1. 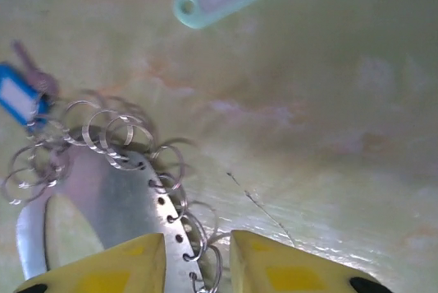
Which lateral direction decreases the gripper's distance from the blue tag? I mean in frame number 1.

Left.

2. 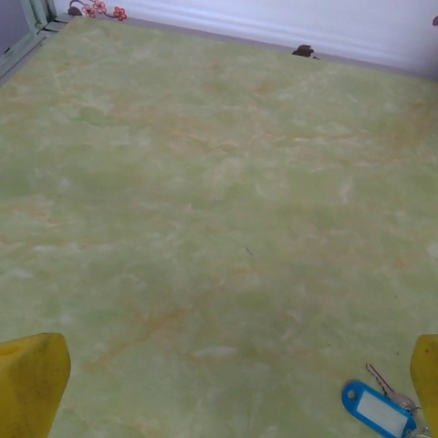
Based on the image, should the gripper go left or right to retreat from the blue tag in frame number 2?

Left.

